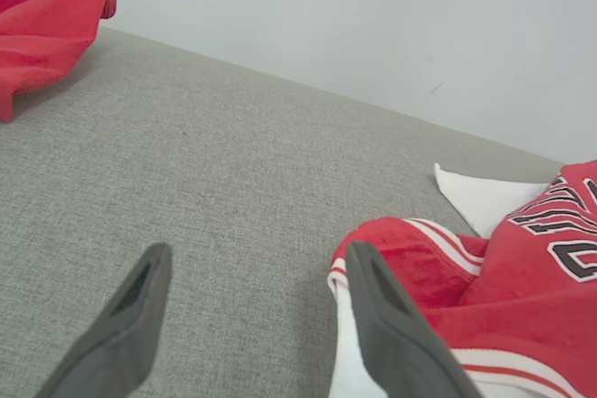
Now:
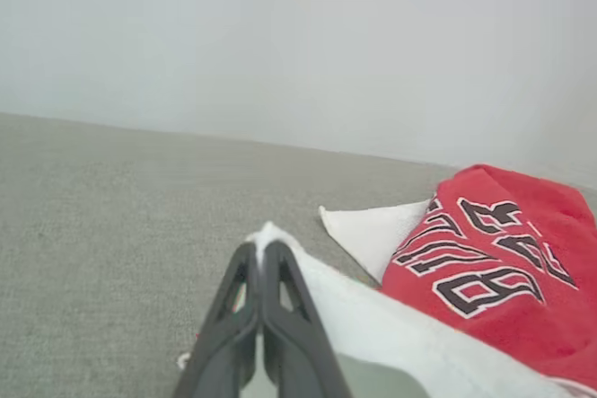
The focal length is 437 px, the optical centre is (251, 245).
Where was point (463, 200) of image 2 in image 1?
[590, 182]
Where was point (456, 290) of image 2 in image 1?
[573, 255]
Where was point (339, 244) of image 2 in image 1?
[449, 201]
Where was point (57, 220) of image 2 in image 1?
[198, 126]
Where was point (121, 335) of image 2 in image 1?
[243, 223]
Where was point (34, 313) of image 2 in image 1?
[174, 190]
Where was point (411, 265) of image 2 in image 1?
[528, 225]
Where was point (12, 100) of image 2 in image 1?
[159, 35]
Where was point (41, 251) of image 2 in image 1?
[184, 145]
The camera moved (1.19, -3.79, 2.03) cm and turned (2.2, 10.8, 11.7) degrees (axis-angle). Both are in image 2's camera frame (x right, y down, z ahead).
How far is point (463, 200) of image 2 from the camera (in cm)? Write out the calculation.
In image 1: (590, 182)
Lens distortion: too large to triangulate
Estimated depth ≈ 30.7 cm
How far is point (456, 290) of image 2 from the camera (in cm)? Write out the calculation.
In image 1: (573, 255)
Lens distortion: too large to triangulate
Estimated depth ≈ 21.6 cm
